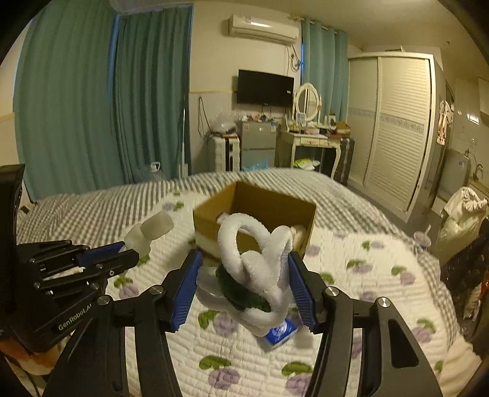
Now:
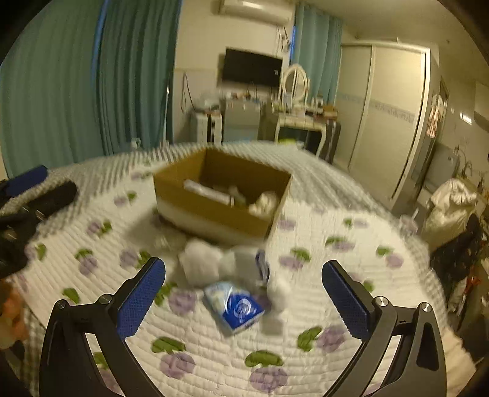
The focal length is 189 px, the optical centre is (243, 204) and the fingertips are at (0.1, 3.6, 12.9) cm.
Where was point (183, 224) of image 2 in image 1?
[221, 255]
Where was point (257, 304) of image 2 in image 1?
[291, 323]
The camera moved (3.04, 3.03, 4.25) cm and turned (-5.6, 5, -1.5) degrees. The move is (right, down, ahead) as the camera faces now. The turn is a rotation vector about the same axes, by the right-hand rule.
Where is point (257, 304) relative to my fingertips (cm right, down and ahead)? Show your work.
Match in image 1: (291, 323)
Lens distortion: too large to triangulate
Depth by eye: about 23.3 cm
Right of the camera: about 1.8 cm
Down from the camera: about 13.6 cm
From the fingertips = (right, down, depth) - fingertips = (1.8, 13.6, 23.3) - (0.1, 3.6, 12.9) = (1.7, 10.0, 10.4) cm
Is that point where the fingertips would close? no
